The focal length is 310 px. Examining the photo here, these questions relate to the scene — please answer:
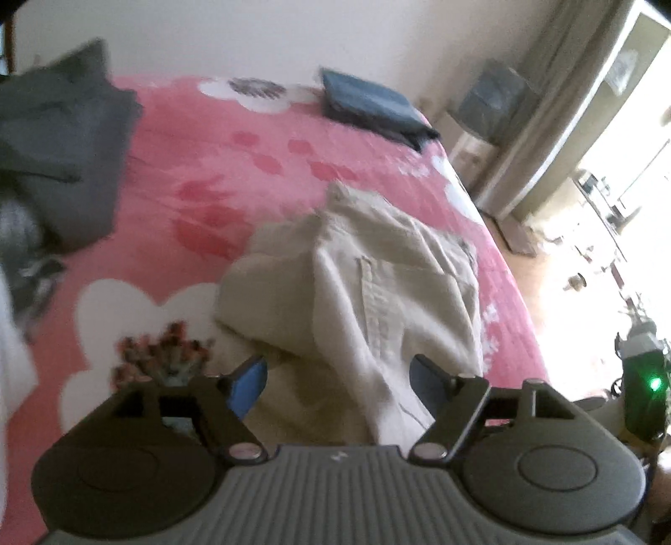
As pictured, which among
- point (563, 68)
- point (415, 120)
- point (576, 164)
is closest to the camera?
point (415, 120)

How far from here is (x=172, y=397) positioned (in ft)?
0.273

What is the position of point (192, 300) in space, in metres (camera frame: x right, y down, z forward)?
(-0.144, 0.014, 0.281)

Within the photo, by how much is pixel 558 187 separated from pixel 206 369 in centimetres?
187.8

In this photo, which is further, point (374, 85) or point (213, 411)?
point (374, 85)

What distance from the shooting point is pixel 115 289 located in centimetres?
25.4

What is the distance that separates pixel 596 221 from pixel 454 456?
217.1 centimetres

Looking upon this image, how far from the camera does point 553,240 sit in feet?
5.754

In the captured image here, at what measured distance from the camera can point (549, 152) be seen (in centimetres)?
115.7

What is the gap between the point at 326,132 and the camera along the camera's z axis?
0.533 m

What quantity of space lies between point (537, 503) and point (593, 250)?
2.621m

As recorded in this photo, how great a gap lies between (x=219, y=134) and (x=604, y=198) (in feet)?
6.056

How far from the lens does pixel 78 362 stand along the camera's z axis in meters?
0.204

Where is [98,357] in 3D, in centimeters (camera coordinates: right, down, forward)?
(-21.9, 6.4, 21.5)

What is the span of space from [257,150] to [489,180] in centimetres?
137.0

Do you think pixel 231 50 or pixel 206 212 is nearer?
pixel 206 212

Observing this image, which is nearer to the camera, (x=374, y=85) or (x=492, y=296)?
(x=492, y=296)

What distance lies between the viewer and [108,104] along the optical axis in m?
0.238

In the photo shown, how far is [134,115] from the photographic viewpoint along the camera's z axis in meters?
0.308

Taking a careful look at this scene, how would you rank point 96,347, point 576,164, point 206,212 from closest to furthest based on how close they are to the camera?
point 96,347, point 206,212, point 576,164

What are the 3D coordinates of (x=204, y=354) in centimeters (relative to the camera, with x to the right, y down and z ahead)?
(-12.2, 6.1, 25.7)

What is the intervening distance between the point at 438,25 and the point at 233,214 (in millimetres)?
1421

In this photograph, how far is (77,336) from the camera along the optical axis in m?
0.215
